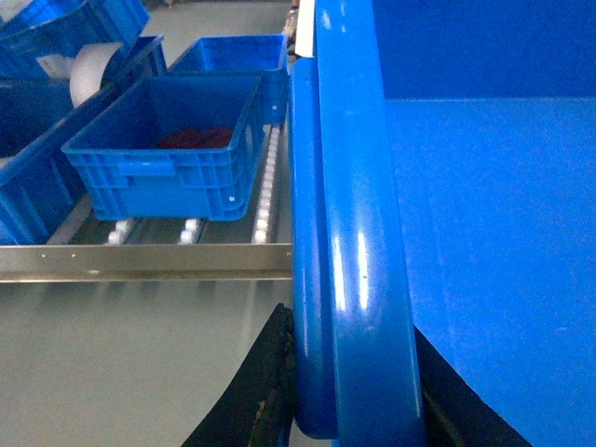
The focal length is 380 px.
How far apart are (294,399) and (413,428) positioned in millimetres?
24

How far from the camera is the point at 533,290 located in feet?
0.777

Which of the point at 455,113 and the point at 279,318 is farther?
the point at 455,113

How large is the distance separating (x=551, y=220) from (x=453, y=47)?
13.5 centimetres

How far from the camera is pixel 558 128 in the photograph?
0.277 m

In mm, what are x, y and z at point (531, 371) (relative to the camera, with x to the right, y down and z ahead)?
(131, 82, 217)

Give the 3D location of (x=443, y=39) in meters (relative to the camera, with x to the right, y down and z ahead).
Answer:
(0.091, -0.127, 0.248)

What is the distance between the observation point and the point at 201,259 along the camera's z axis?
72.0cm

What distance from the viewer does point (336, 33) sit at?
9.6cm

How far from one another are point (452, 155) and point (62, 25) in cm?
105.9

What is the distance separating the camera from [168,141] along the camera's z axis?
994 millimetres

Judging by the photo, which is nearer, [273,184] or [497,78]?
[497,78]

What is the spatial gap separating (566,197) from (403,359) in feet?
0.842

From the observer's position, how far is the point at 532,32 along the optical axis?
245 millimetres

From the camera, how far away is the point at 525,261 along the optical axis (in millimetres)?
244

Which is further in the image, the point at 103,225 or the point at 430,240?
the point at 103,225

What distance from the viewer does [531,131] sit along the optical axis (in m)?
0.277
